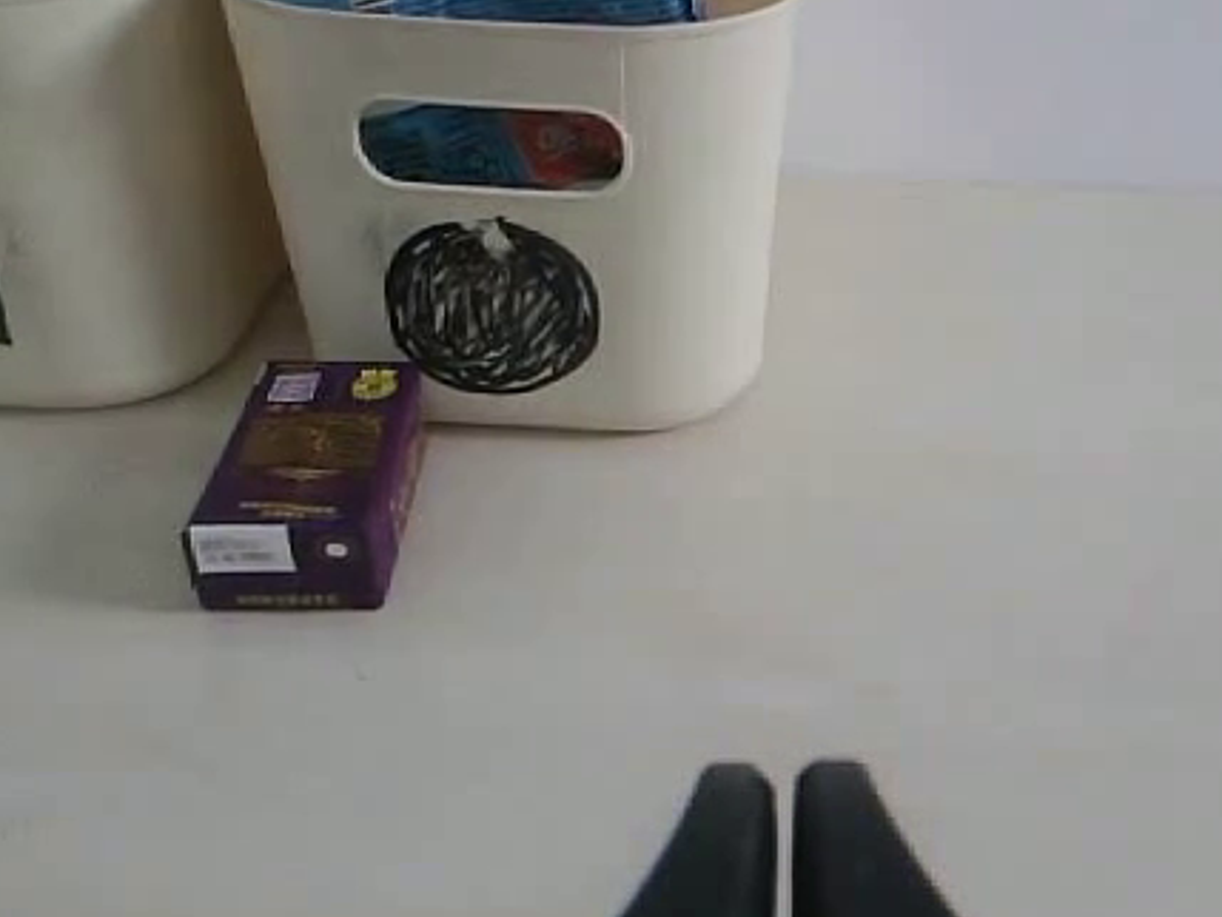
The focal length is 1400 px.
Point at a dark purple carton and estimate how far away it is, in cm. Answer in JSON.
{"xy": [300, 522], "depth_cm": 38.4}
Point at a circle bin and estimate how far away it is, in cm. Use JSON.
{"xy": [622, 294], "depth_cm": 43.8}
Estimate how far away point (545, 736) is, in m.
0.36
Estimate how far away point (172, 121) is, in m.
0.44
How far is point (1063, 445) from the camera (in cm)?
47.9
